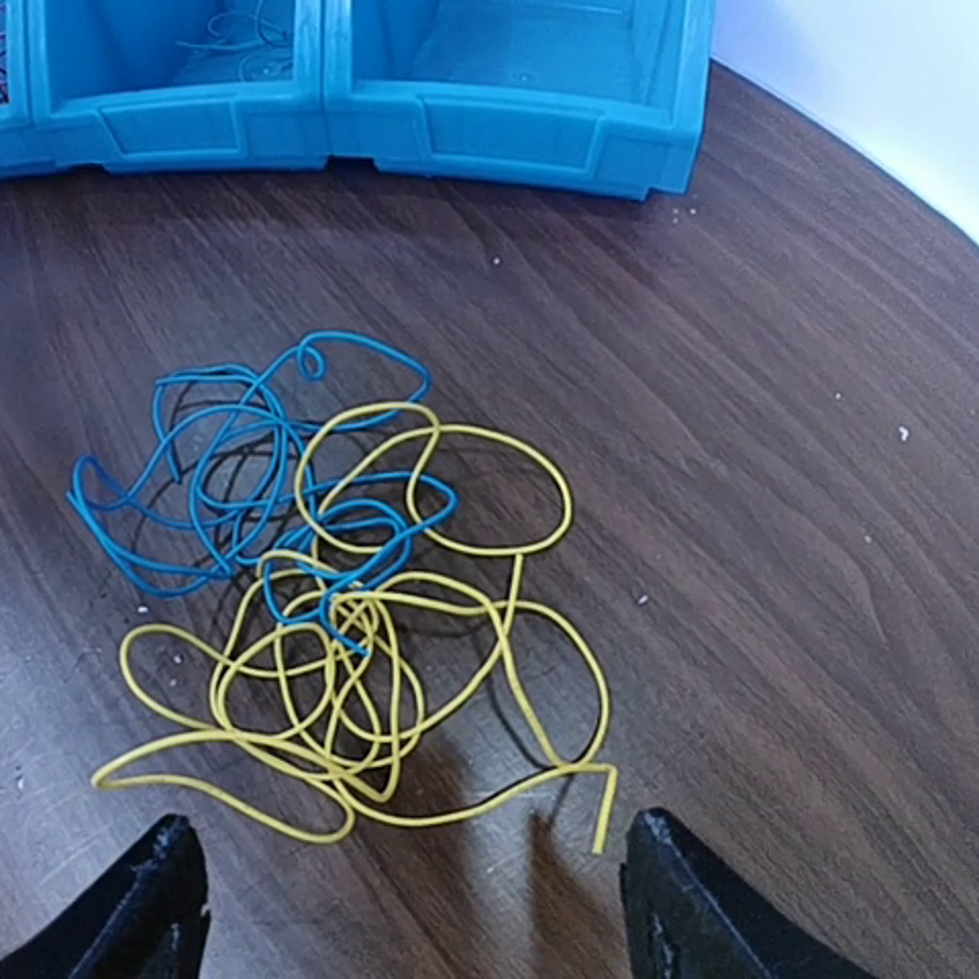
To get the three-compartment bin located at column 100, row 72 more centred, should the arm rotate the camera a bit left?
yes
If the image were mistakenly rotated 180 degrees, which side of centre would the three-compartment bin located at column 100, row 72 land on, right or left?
right
